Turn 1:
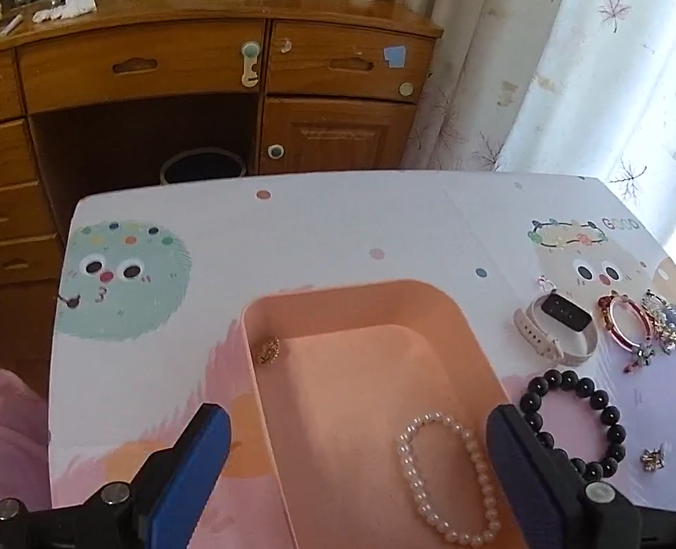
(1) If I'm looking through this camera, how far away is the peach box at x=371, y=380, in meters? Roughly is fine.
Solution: 0.25 meters.
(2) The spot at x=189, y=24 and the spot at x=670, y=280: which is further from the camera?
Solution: The spot at x=189, y=24.
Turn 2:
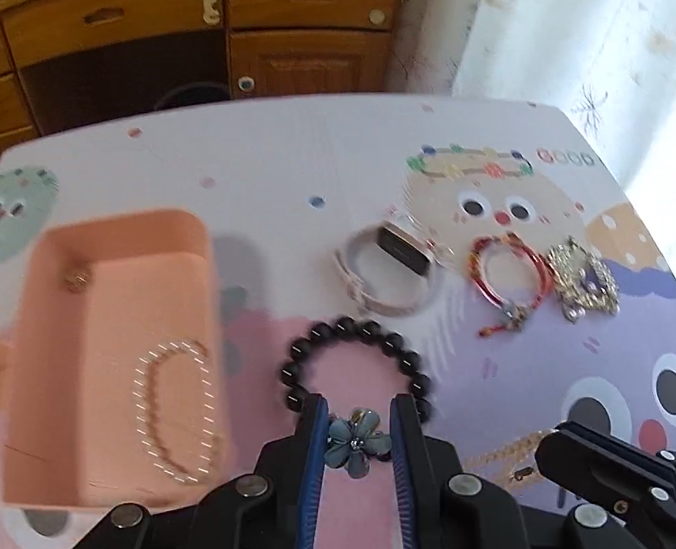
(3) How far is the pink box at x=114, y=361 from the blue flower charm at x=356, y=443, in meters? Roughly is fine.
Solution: 0.19 meters.
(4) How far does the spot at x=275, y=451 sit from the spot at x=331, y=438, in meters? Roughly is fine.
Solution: 0.03 meters.
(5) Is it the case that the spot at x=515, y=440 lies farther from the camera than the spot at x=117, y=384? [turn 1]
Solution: No.
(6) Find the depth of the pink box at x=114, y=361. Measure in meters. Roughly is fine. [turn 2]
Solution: 0.23 meters.
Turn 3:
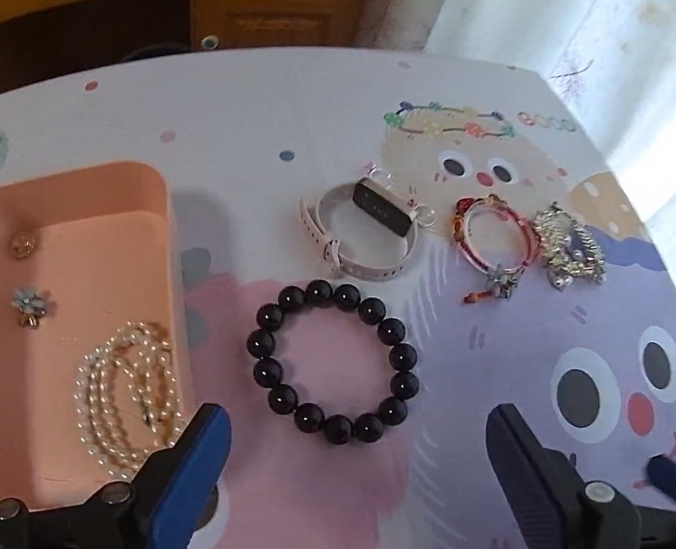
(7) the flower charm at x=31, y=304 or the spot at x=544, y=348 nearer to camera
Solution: The flower charm at x=31, y=304.
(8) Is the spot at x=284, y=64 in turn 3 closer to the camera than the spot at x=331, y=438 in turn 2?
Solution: No.
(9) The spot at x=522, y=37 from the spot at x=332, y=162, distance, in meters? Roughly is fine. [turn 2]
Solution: 0.34 meters.
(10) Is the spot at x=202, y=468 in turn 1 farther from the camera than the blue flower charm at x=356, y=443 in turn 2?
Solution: No.
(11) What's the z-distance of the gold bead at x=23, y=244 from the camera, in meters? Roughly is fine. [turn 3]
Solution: 0.21 meters.
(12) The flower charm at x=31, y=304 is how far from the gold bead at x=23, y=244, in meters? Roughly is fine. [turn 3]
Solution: 0.05 meters.
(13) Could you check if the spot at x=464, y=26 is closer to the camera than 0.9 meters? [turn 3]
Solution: Yes.
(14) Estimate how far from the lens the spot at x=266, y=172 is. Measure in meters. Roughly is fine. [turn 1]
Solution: 0.90 meters.
